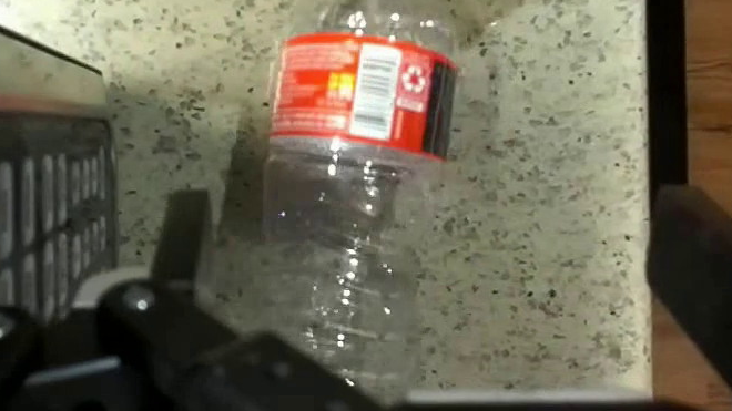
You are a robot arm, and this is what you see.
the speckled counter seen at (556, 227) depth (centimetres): 36.1
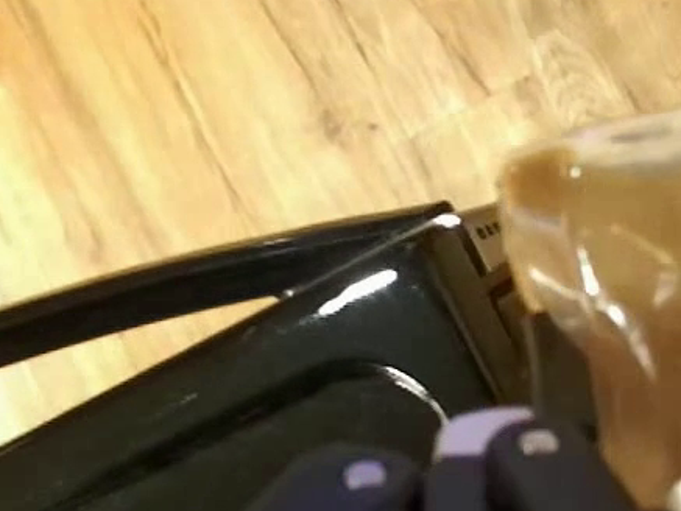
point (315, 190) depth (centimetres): 127.2
